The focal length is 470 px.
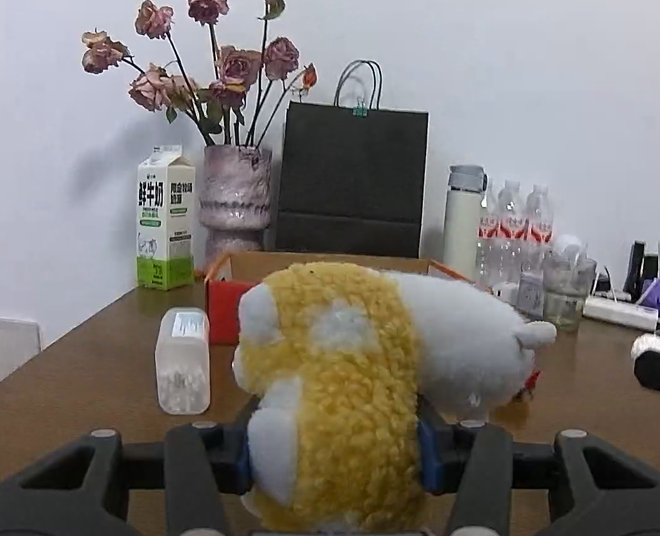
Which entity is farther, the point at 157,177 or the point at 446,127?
the point at 446,127

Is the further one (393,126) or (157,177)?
(393,126)

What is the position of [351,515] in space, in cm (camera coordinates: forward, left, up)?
(10.5, -0.5, -6.1)

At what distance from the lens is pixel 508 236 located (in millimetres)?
886

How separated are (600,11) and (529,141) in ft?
1.343

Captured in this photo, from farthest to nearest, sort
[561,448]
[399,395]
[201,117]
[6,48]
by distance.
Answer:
[6,48] > [201,117] > [399,395] > [561,448]

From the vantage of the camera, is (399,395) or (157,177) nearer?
(399,395)

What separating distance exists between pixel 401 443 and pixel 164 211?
665 millimetres

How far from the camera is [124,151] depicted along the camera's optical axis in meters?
0.890

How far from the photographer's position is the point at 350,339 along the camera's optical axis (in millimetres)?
131

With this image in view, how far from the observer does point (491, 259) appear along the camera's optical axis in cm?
90.3

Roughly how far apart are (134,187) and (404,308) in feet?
2.918

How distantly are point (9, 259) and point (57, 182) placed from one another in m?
0.229

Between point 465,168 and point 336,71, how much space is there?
0.328 meters

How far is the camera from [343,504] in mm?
105

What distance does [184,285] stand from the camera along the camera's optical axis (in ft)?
2.494

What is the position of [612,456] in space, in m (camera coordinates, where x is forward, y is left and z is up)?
(0.079, -0.059, -0.039)

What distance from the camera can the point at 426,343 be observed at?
5.79 inches

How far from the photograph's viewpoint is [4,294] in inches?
36.71

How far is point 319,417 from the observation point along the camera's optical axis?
11.2 centimetres

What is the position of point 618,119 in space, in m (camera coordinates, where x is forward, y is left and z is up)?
(0.894, -0.662, 0.352)

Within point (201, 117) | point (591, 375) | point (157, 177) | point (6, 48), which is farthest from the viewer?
point (6, 48)

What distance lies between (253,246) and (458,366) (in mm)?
712
